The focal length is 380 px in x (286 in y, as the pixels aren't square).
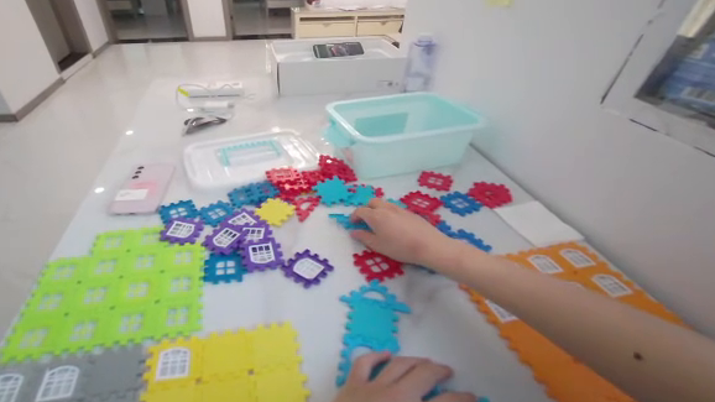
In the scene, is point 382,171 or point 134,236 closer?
point 134,236

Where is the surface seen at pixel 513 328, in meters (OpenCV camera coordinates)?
(0.155, 0.162, 0.483)

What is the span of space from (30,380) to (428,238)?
43.0 centimetres

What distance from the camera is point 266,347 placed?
436 mm

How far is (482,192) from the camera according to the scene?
0.671 m

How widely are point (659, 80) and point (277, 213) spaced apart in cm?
52.3

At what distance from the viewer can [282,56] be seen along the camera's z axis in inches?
39.18

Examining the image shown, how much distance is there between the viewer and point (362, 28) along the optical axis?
140.38 inches

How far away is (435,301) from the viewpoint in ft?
1.641

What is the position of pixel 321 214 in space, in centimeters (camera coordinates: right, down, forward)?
(-5.6, 2.2, 59.3)

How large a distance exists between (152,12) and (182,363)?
787.1 cm

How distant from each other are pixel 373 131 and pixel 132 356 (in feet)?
1.867

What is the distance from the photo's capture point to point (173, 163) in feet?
2.169

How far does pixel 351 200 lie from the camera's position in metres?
0.623

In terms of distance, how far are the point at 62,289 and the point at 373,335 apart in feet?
1.213

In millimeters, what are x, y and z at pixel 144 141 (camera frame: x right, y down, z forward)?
(-430, -152, 711)

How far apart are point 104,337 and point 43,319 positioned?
82 millimetres

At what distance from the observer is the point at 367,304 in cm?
48.6

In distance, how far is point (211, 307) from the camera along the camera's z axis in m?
0.466
